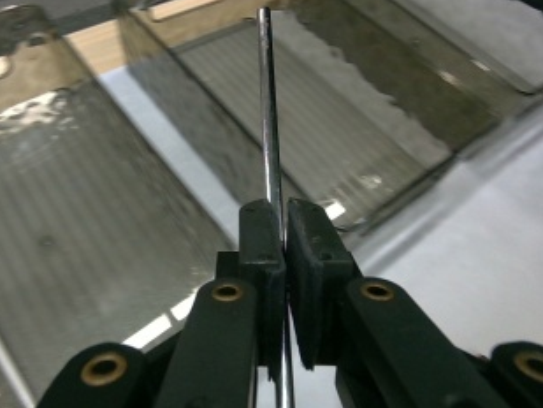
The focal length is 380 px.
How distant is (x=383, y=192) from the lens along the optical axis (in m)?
0.30

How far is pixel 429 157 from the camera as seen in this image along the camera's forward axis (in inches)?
12.40

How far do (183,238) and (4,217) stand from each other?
0.405ft

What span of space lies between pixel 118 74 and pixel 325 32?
0.618 ft

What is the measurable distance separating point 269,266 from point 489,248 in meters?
0.27

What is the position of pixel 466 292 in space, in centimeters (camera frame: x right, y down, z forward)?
(13.4, 6.1, 27.1)

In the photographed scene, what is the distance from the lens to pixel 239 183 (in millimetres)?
261

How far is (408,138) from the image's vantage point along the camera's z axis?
12.66 inches

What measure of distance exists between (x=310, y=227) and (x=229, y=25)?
1.175ft

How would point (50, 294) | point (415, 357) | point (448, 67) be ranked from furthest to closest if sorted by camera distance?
point (448, 67) → point (50, 294) → point (415, 357)

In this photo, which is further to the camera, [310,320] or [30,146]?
[30,146]

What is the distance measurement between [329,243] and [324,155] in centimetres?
24.0

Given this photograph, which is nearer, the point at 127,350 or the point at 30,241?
the point at 127,350

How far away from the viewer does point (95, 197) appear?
0.864 ft

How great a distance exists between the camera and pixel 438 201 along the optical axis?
309 millimetres

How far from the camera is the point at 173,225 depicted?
25.9 cm

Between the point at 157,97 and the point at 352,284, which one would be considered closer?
the point at 352,284

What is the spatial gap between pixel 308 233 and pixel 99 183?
0.748 feet

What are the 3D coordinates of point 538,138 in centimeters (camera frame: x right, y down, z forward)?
(24.5, -6.1, 36.5)

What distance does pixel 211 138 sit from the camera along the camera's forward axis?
260 mm

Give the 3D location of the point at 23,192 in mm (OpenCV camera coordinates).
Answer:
(-176, -8, 257)

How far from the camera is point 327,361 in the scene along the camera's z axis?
7.9 centimetres

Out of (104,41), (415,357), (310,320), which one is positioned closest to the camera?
(415,357)
